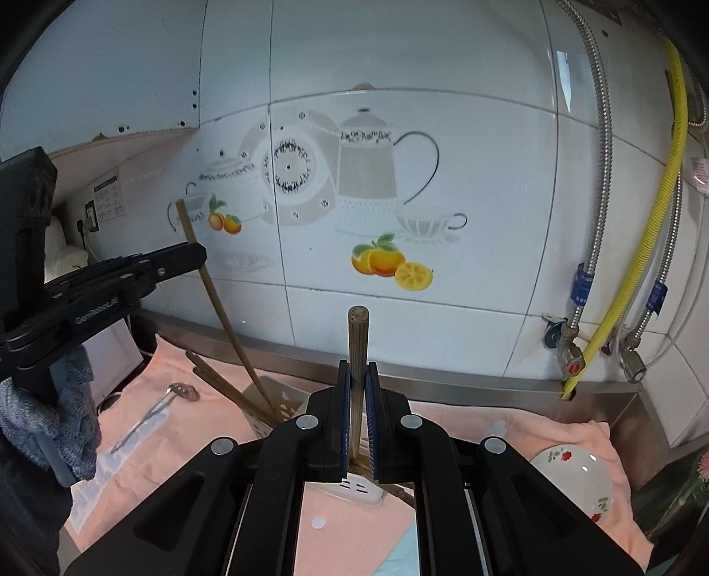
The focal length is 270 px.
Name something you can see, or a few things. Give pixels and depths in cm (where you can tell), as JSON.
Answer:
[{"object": "darker brown wooden chopstick", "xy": [358, 337]}, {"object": "metal spoon", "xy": [185, 392], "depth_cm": 43.4}, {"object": "white slotted holder", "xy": [355, 488], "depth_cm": 27.5}]

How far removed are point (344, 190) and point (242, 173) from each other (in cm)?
14.3

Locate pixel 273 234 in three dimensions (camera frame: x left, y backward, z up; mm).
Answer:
(106, -343, 89)

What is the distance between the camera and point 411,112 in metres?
0.227

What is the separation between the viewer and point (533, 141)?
0.202 metres

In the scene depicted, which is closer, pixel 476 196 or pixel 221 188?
pixel 476 196

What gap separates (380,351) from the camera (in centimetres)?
39.0

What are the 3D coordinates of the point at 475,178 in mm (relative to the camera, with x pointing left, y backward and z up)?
(-127, -244, 128)

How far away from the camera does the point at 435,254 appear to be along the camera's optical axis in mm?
299

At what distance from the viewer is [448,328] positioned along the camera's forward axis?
0.341 m

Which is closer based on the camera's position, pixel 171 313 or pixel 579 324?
pixel 579 324

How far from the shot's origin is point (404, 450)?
2.69 inches

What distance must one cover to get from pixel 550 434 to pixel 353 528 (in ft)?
1.076

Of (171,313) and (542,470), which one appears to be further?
(171,313)

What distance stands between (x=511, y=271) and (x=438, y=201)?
0.391 ft

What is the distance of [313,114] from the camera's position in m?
0.252

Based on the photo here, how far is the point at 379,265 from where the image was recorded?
1.068 ft

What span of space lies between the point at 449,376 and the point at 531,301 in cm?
15.8
